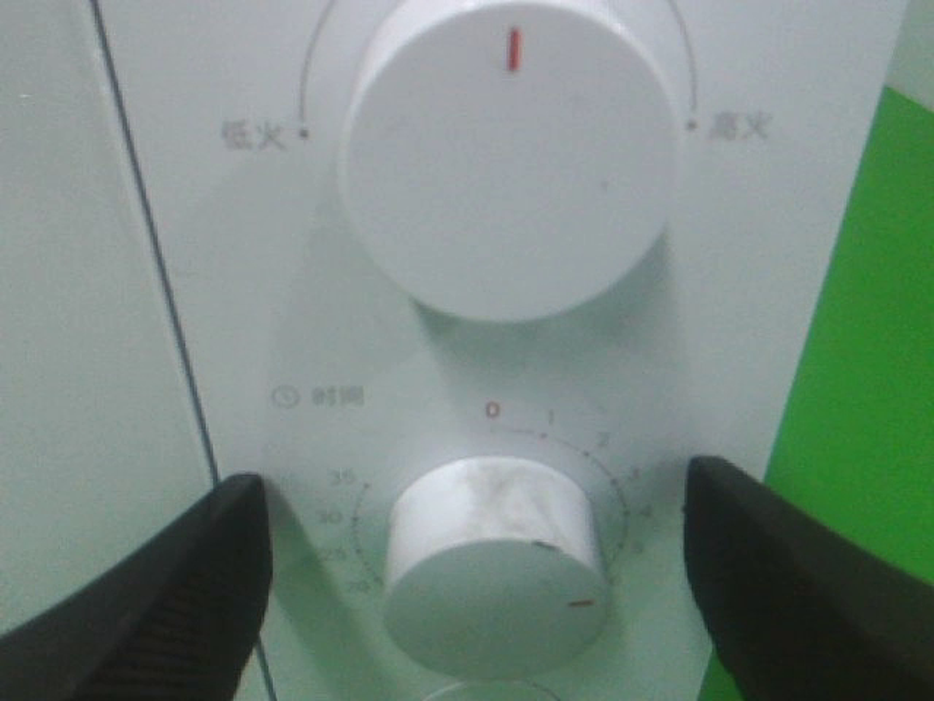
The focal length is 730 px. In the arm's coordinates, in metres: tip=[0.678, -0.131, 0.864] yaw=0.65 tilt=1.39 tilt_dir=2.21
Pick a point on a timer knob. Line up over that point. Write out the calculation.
Timer knob: at (495, 561)
Where the gripper would land: (469, 514)
Error right in the image ≈ 0.004 m
Error up in the image ≈ -0.010 m
Image right, in the arm's axes = (cos(yaw), sin(yaw)) = (cos(0.65), sin(0.65)) = (0.796, 0.605)
Image up, in the arm's axes = (-sin(yaw), cos(yaw)) = (-0.605, 0.796)
Move = error right × image right + error up × image up = 0.004 × (0.796, 0.605) + (-0.010) × (-0.605, 0.796) = (0.009, -0.006) m
New position = tip + move = (0.678, -0.131) + (0.009, -0.006) = (0.687, -0.137) m
Distance to move = √(0.009² + (-0.006)²) = 0.011 m
Lined up to begin with (within 0.02 m)? 0.011 < 0.02, so yes
